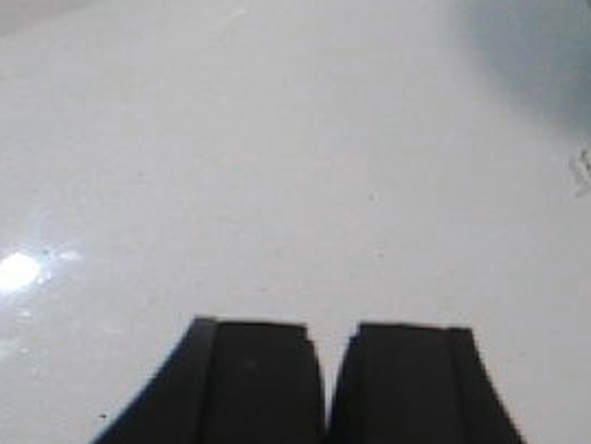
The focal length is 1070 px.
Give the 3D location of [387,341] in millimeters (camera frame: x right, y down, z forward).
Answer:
(10, 12, 111)

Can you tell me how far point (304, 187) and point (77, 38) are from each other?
0.12m

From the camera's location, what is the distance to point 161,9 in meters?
0.45

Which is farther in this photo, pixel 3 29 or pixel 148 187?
pixel 3 29

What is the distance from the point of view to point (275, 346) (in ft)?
0.36

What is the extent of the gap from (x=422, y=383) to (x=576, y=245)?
287 mm

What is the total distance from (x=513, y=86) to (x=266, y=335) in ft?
1.05

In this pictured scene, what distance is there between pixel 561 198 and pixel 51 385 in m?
0.19

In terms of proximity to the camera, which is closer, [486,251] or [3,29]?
[486,251]

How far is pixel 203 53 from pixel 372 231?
106mm

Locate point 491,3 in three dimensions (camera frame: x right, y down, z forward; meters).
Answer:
(0.080, -0.089, 0.434)

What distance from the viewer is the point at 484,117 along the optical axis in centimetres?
40.7

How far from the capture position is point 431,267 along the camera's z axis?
378mm

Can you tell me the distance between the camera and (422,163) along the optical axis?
1.309 ft

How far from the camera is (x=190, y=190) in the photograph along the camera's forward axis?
400mm

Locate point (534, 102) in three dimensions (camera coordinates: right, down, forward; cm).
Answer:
(9.2, -4.6, 40.9)

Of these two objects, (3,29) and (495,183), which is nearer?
(495,183)

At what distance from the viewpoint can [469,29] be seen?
1.406 feet

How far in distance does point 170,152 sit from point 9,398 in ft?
0.35

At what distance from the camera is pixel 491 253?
14.91 inches

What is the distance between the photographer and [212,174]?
0.40 metres
